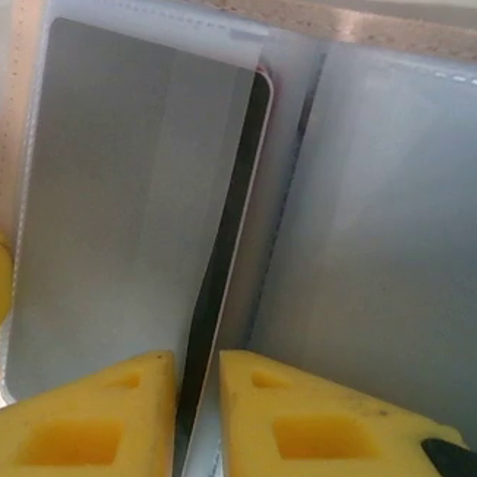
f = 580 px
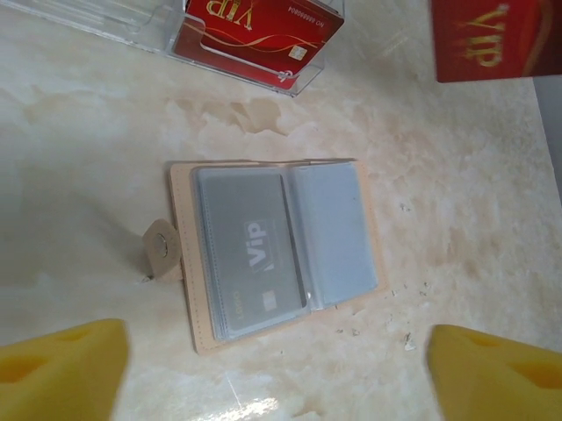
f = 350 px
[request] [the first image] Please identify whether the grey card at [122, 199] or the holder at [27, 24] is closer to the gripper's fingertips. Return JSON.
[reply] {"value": "grey card"}
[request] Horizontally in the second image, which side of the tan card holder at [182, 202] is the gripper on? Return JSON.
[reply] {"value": "right"}
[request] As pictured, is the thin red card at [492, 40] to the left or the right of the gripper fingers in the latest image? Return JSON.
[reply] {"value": "right"}
